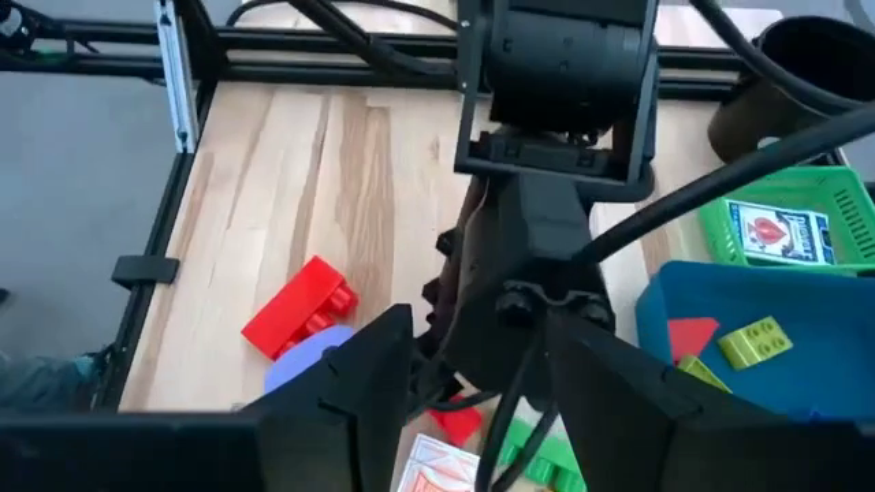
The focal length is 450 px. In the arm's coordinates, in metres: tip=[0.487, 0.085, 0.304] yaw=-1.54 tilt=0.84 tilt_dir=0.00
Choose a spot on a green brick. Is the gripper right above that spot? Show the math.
Green brick: pixel (755, 342)
Spot straight below the gripper: (437, 434)
Error right in the image: about 0.292 m
Error up in the image: about 0.075 m
Image right, in the arm's axes = (cos(yaw), sin(yaw)) = (cos(-1.54), sin(-1.54)) = (0.031, -1.000)
Image up, in the arm's axes = (-sin(yaw), cos(yaw)) = (1.000, 0.031)
Move = error right * image right + error up * image up = 0.292 * (0.031, -1.000) + 0.075 * (1.000, 0.031) = (0.084, -0.290) m
Target = tip + move = (0.487, 0.085) + (0.084, -0.290) = (0.571, -0.205) m
Distance to move = sqrt(0.084^2 + (-0.290)^2) = 0.302 m
Lined up (within 0.02 m)? 0.302 >= 0.02, so no
